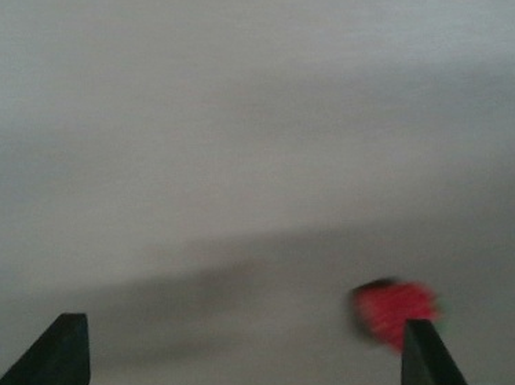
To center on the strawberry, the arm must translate right.
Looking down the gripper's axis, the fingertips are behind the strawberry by 7 cm.
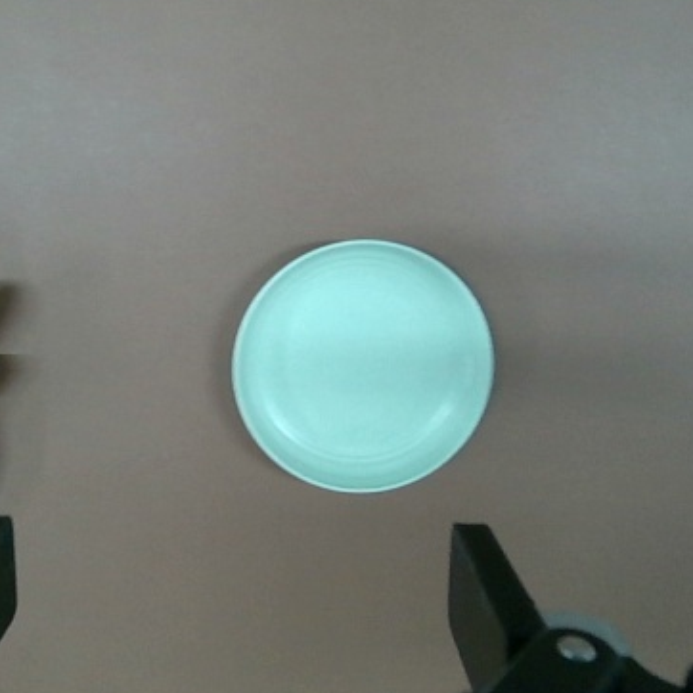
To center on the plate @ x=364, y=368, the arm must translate right.
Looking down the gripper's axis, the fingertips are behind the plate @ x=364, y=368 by 42 cm.
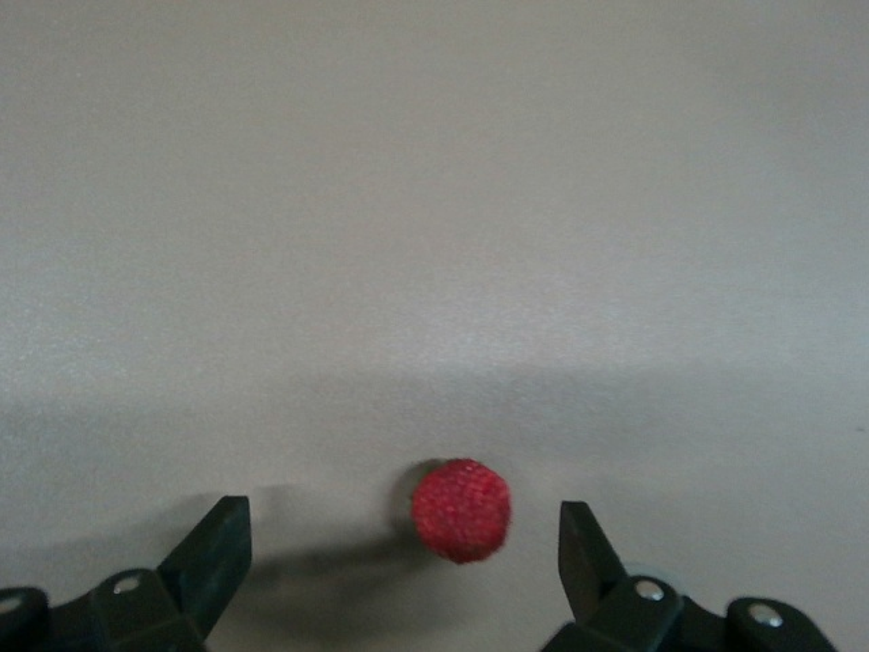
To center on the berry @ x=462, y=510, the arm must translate right.
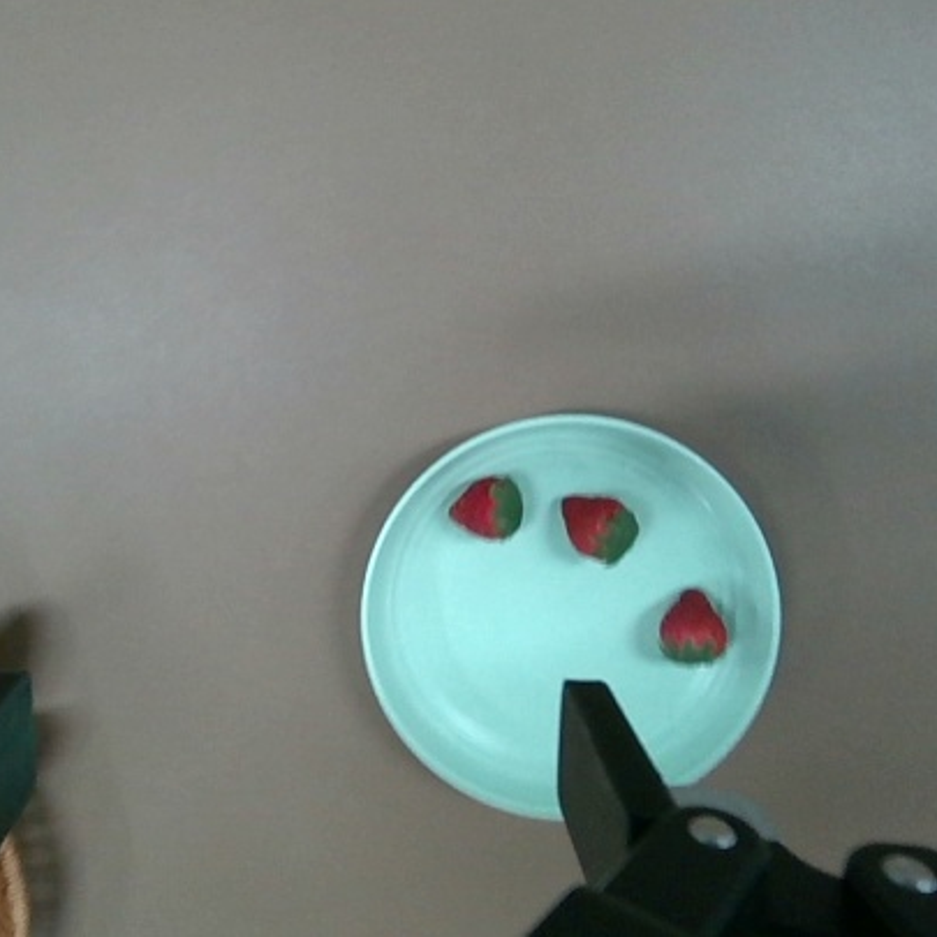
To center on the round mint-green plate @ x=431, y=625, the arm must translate right.
